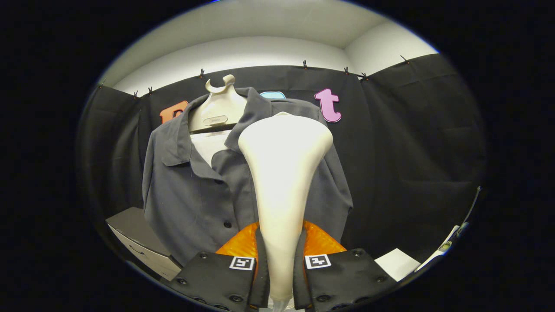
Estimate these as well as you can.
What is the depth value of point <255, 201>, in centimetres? 22.5 cm.
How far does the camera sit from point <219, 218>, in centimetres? 21.3 cm from the camera.
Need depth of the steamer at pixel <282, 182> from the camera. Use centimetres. Roughly 11.0 cm.
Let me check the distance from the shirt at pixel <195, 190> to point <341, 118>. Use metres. Roughly 1.037 m.
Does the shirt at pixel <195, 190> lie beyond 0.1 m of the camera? Yep
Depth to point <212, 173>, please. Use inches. 7.9 in from the camera.
